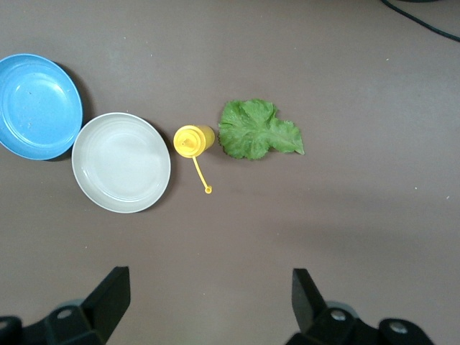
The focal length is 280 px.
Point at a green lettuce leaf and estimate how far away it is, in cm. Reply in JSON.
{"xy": [251, 129], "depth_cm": 51.8}
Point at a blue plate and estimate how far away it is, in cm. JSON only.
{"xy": [40, 102], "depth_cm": 54.5}
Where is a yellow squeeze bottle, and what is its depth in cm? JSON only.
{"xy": [192, 139], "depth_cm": 38.9}
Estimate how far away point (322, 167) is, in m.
0.535
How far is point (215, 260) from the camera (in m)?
0.591
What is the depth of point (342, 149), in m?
0.525
